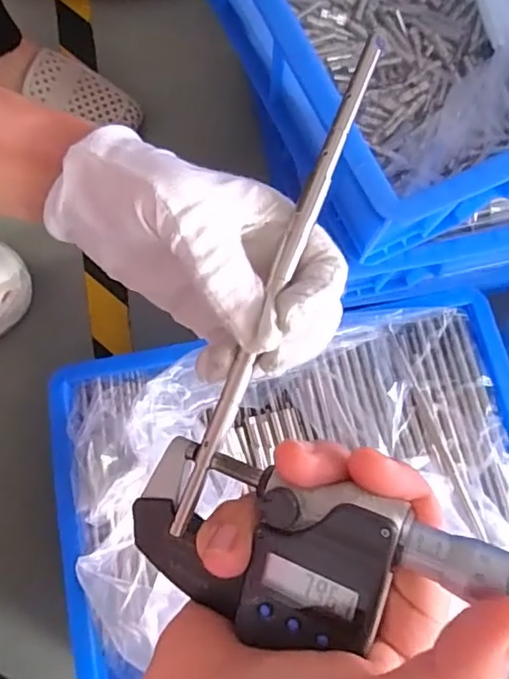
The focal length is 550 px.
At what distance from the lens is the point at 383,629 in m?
0.176

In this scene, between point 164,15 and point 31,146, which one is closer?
point 31,146

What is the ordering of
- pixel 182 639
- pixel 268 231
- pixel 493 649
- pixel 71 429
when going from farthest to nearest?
1. pixel 71 429
2. pixel 268 231
3. pixel 182 639
4. pixel 493 649

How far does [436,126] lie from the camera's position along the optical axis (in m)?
0.393

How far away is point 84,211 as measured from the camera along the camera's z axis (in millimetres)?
219

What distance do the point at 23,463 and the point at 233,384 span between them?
505 mm

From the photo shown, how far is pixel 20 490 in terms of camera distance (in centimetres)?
61.6

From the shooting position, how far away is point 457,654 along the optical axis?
139mm

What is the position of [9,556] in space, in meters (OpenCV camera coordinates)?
(-0.248, 0.218, 0.586)

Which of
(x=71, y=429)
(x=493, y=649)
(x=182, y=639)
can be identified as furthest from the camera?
(x=71, y=429)

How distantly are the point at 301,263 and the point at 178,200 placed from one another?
5.4 cm

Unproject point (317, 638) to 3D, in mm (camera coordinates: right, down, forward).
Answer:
(19, 87, 169)

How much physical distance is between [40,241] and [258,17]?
36.0 centimetres

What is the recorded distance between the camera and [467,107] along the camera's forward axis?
0.399m

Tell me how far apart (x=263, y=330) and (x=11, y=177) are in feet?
0.433

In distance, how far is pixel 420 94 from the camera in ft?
1.335

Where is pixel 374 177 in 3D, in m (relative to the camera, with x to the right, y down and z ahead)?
(0.070, -0.095, 0.315)

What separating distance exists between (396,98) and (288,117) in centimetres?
8.6

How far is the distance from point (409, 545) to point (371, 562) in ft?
0.044

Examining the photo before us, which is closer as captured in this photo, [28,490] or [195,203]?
[195,203]

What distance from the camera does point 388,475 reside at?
170mm

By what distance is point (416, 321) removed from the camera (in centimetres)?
51.6

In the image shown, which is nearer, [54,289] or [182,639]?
[182,639]
